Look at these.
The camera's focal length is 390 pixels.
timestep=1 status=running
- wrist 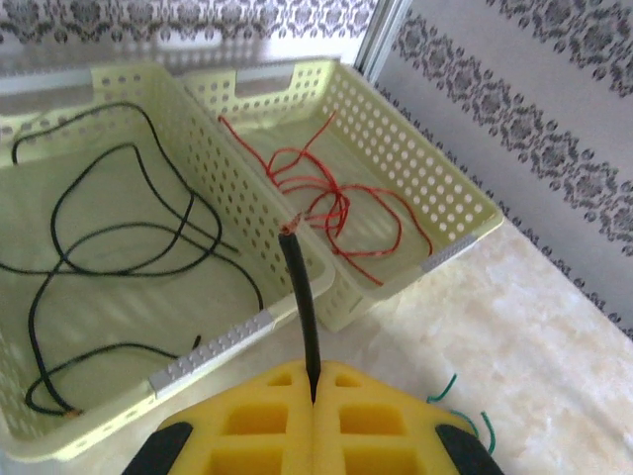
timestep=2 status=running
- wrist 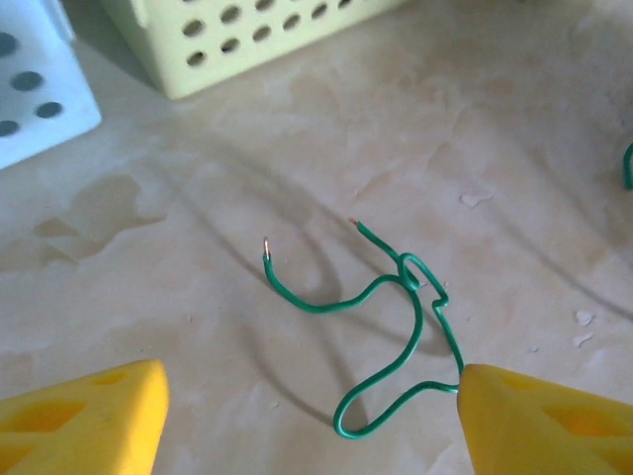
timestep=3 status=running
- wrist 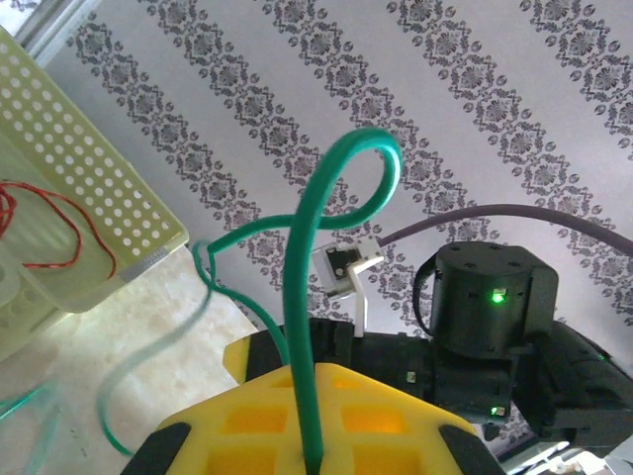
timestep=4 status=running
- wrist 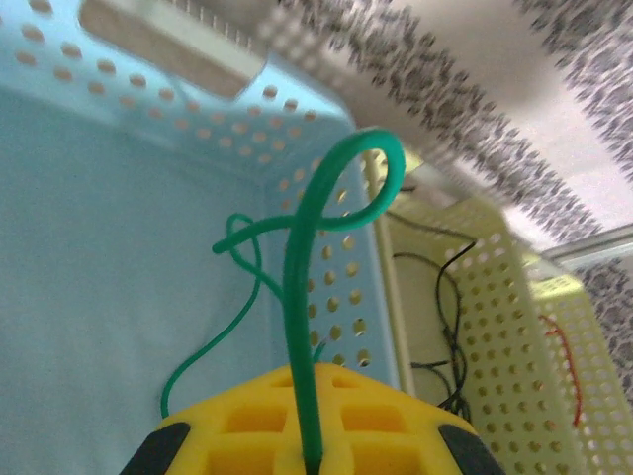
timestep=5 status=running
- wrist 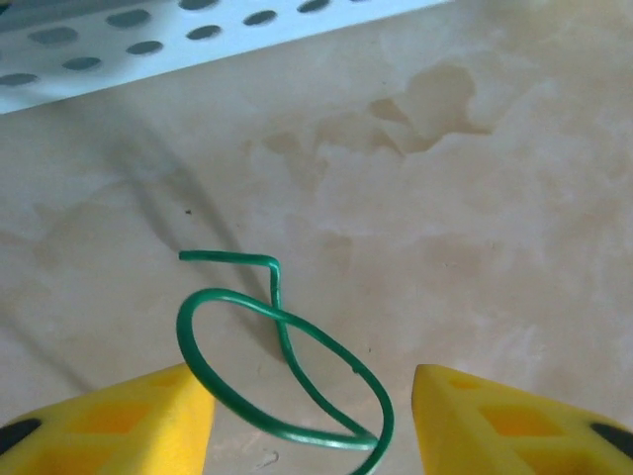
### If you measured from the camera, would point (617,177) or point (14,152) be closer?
It looks like point (14,152) is nearer.

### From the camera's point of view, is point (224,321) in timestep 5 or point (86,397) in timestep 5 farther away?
Point (224,321) in timestep 5 sits farther back.

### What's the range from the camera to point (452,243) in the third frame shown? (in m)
Roughly 0.269 m from the viewpoint.

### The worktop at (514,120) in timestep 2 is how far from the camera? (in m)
0.200 m.

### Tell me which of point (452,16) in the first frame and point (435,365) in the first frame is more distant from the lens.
My answer is point (452,16) in the first frame.

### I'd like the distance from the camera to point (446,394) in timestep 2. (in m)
Approximately 0.151 m.

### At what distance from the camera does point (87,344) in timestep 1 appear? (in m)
0.280 m.

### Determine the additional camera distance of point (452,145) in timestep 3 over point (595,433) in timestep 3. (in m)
Point (452,145) in timestep 3 is 0.340 m farther back.

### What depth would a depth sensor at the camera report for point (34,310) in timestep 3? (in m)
Point (34,310) in timestep 3 sits about 0.236 m away.

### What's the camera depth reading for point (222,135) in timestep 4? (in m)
Roughly 0.230 m.

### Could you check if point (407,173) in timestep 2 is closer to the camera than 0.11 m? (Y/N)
N

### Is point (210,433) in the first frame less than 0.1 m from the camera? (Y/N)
Y

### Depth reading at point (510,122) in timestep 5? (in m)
Close to 0.138 m.

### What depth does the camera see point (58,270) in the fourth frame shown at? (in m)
Depth: 0.171 m.

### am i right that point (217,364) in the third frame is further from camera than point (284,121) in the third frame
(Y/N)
N

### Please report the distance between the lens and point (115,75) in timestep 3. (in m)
0.612 m, roughly.

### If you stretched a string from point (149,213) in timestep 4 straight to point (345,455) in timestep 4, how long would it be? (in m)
Close to 0.184 m.

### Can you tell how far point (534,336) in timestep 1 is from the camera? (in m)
Point (534,336) in timestep 1 sits about 0.411 m away.

